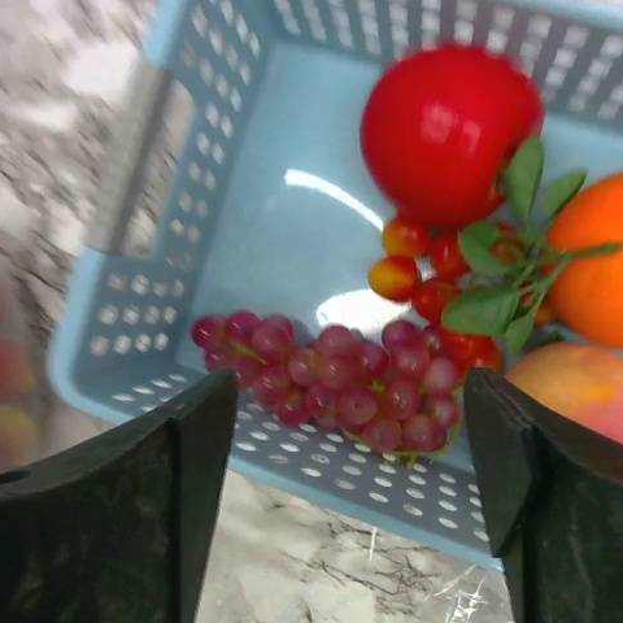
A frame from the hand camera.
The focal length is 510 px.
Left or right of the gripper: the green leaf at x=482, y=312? Right.
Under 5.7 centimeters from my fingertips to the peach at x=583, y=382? No.
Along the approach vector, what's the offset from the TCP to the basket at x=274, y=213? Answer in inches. 5.6 inches.
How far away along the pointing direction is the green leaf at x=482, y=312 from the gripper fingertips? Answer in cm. 5.2 centimeters.
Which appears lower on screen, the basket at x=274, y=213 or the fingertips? The fingertips.
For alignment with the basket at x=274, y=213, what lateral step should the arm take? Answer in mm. Left: 46 millimeters.
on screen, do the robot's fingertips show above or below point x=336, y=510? Above.
